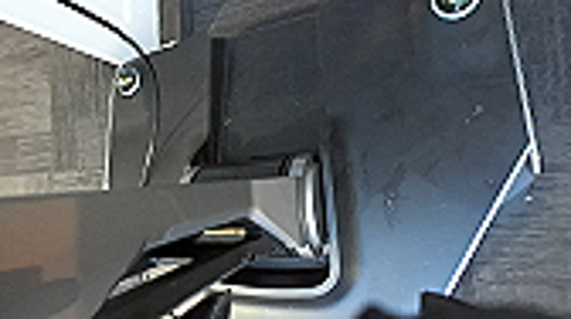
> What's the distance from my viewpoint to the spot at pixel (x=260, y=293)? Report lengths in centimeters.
approximately 38.9 cm
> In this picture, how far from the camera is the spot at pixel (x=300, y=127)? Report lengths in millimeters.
approximately 453 mm
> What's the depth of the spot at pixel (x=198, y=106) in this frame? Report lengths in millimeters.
approximately 499 mm
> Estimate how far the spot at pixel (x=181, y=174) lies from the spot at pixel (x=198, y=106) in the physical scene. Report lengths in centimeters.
approximately 11.7 cm
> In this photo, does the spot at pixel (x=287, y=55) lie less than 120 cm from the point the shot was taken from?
yes
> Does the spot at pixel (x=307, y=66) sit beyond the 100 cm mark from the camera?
no
